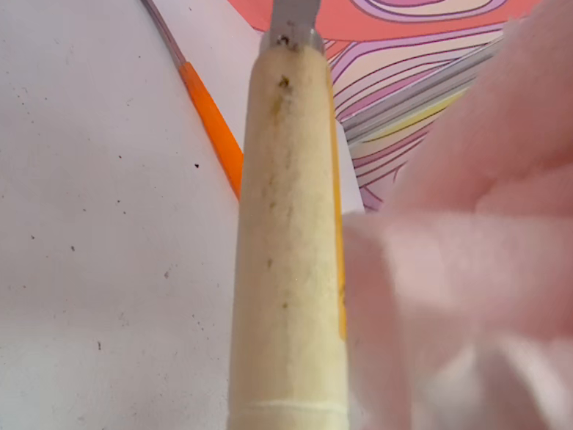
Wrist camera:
From the viewpoint of this photo, the pale wooden handle near 286,284 is 87mm away.
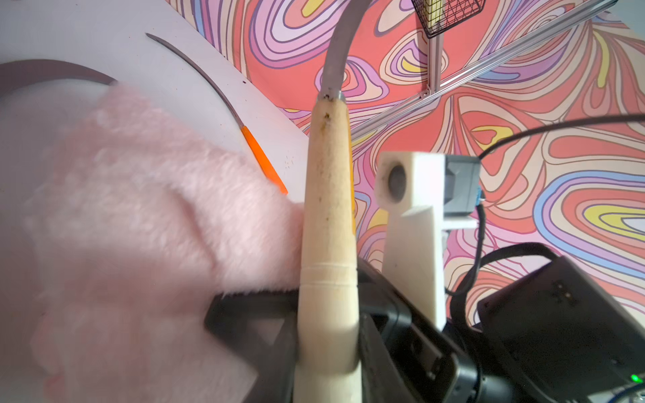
From the viewpoint of this photo, the spot at 236,83 is 471mm away.
